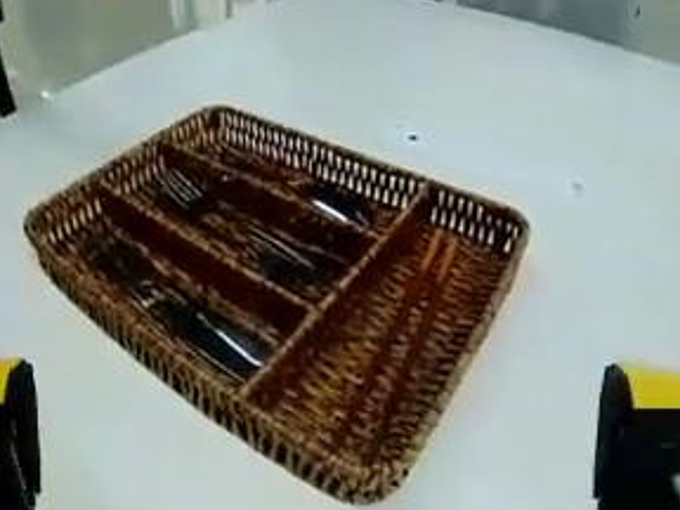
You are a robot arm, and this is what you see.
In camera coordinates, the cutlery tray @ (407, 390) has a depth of 328 millimeters.
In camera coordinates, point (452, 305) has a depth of 382 millimeters.
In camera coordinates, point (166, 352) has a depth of 291 millimeters.
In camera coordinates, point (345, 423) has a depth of 310 millimeters.
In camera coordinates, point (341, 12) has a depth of 916 millimeters.
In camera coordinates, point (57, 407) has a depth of 300 millimeters.
